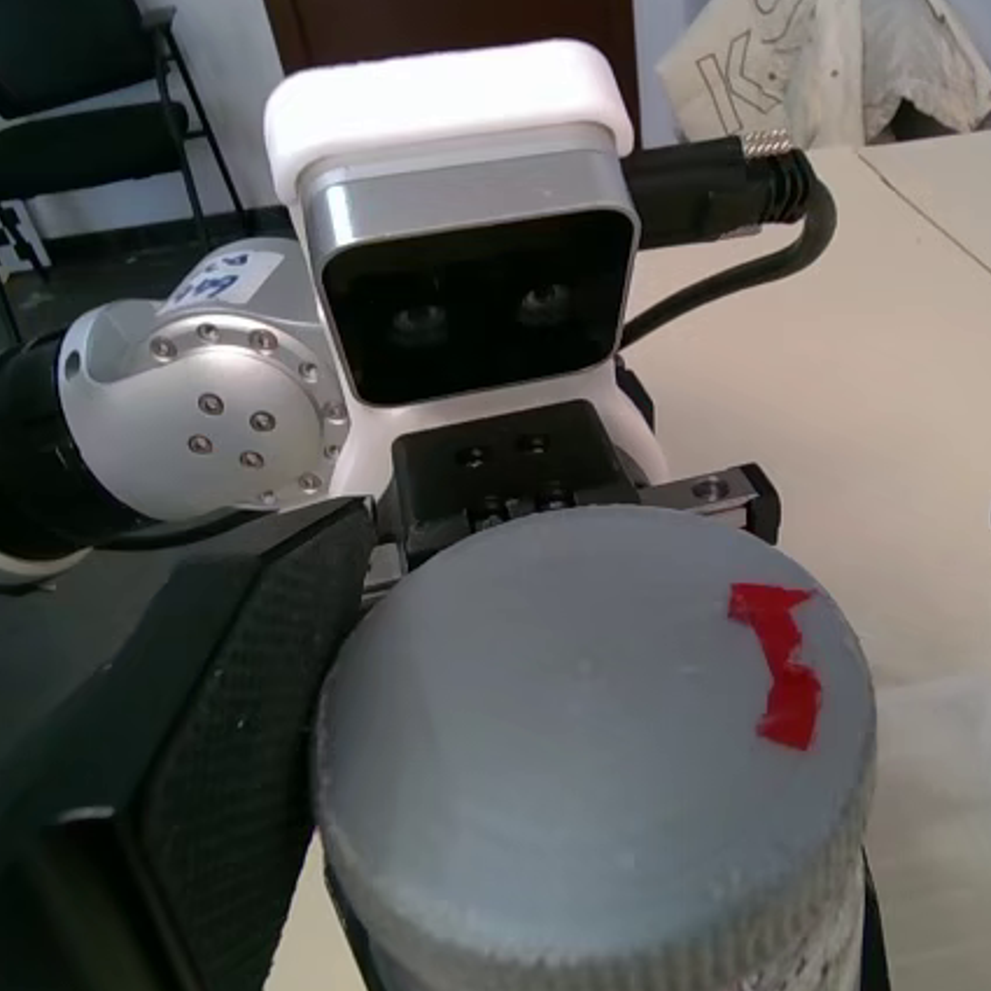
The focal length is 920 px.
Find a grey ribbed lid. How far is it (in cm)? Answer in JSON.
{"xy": [600, 789], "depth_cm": 7.0}
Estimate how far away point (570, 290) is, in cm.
13.4
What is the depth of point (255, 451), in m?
0.23
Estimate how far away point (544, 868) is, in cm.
6.6
